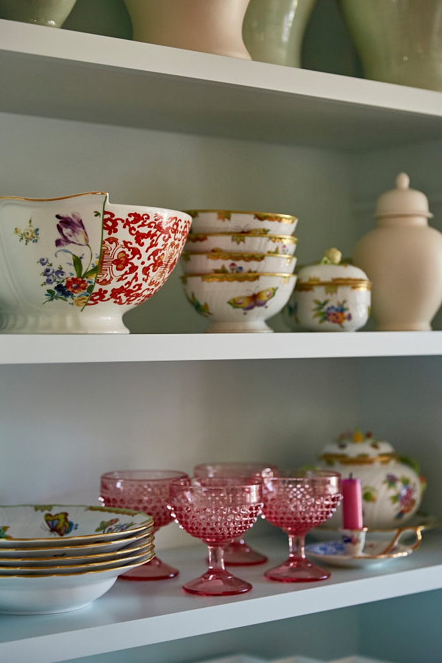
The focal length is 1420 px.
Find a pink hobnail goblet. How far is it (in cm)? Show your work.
Pixel: (215, 524)
Edges: (215, 478), (218, 595)
Size in the image = √((218 - 215)² + (595 - 478)²) = 117 px
Physical size ≈ 13.1 cm
Depth = focal length · physical size / size in the image = 1420 · 13.1 / 117 = 159.0 cm
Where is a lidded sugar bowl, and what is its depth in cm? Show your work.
Pixel: (376, 478)
Edges: (339, 436), (411, 516)
Size in the image = √((411 - 339)² + (516 - 436)²) = 108 px
Physical size ≈ 14.0 cm
Depth = focal length · physical size / size in the image = 1420 · 14.0 / 108 = 184.1 cm
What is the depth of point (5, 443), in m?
1.712
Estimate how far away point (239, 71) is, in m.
1.594
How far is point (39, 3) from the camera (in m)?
1.542
